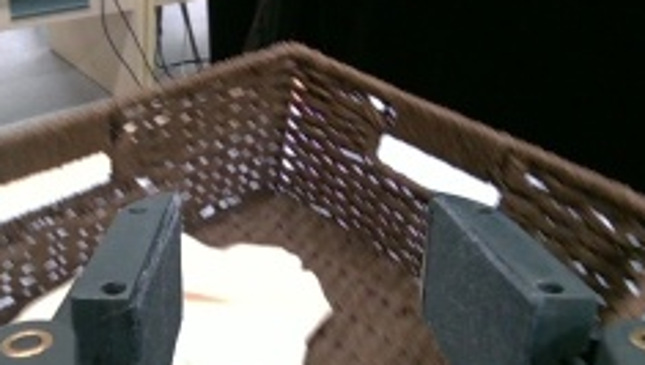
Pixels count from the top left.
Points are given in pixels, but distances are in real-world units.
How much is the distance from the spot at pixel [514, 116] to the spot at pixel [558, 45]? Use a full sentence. The Euclidean distance from the spot at pixel [514, 116] to the spot at pixel [558, 45] measures 0.6 feet.
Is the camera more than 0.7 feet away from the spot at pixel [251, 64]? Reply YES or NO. YES.
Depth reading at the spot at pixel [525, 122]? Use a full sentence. Measured from the camera, the spot at pixel [525, 122] is 4.7 feet away.
